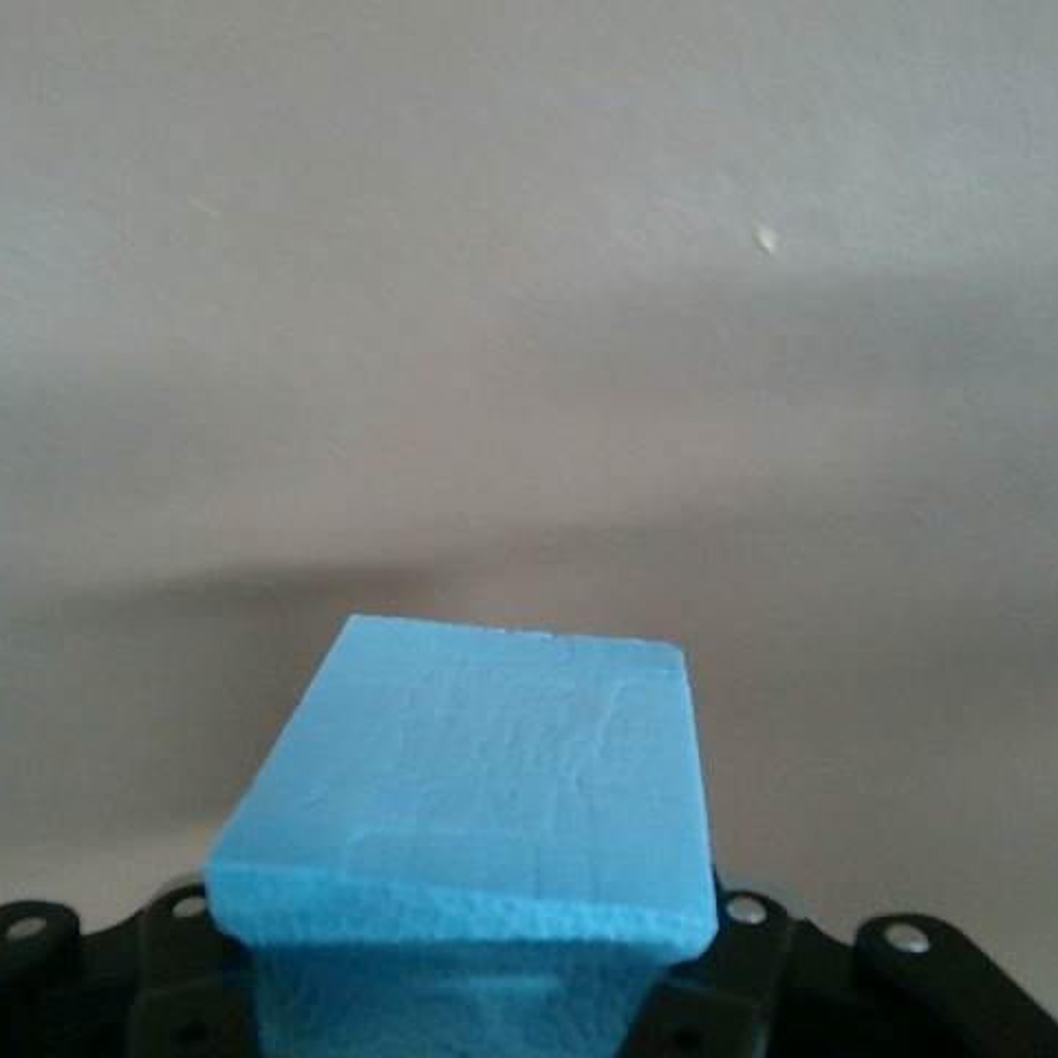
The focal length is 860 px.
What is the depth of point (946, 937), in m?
0.105
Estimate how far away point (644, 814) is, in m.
0.116
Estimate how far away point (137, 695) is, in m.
0.239
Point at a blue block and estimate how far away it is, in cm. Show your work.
Location: (459, 865)
Opposite edges: (224, 834), (709, 842)
Size in pixels = √((709 - 224)² + (842 - 834)²) = 485 px
Actual size ≈ 6.3 cm
Depth = focal length × actual size / size in pixels = 860 × 6.3 / 485 = 11.2 cm
